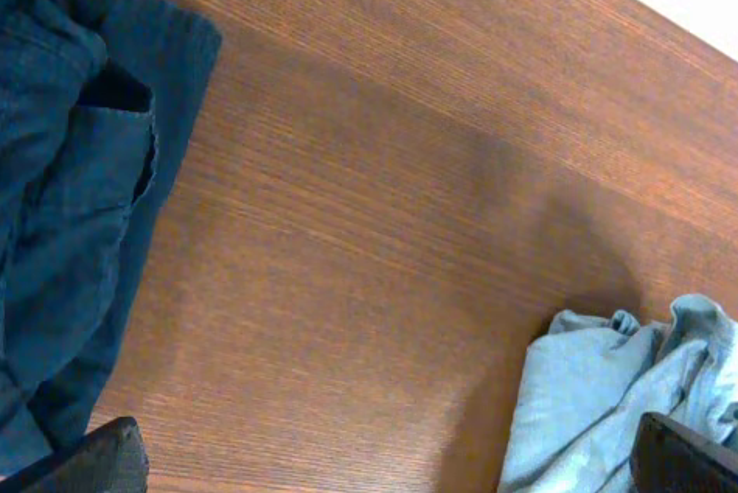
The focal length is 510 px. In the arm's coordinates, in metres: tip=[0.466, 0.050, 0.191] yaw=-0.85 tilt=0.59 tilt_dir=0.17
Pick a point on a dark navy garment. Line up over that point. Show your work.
Dark navy garment: at (52, 70)
Where the gripper would land: (273, 336)
Offset right in the picture ≈ -0.088 m
Offset up in the picture ≈ 0.104 m
Picture right, in the arm's axes = (cos(yaw), sin(yaw)) = (cos(-0.85), sin(-0.85)) = (0.660, -0.751)
Picture up, in the arm's axes = (-sin(yaw), cos(yaw)) = (0.751, 0.660)
Move = offset right × picture right + offset up × picture up = -0.088 × (0.660, -0.751) + 0.104 × (0.751, 0.660) = (0.020, 0.135) m
Target = tip + move = (0.466, 0.050) + (0.020, 0.135) = (0.486, 0.185) m
Distance to move = √(0.020² + 0.135²) = 0.136 m
Lined up before moving (within 0.02 m)? 0.136 ≥ 0.02, so no
